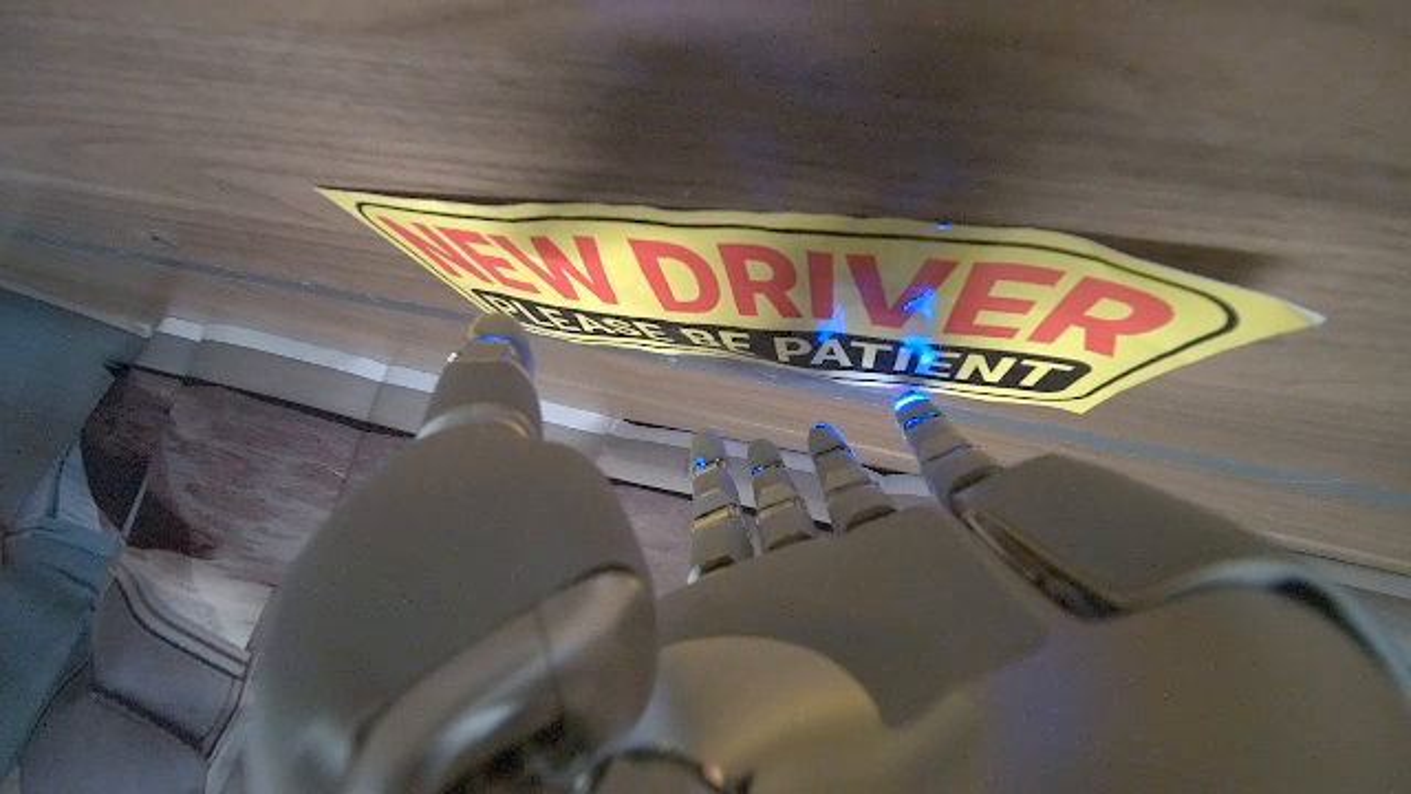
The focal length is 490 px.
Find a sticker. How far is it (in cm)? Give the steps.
Pixel: (1006, 316)
Endpoints: (381, 235), (1239, 344)
Apparent size = √((1239 − 381)² + (344 − 235)²) = 865 px
Physical size ≈ 26.3 cm
Distance from the camera = focal length × physical size / apparent size = 490 × 26.3 / 865 = 14.9 cm
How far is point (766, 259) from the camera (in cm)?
13.8
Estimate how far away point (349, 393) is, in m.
0.46
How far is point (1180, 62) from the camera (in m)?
0.07
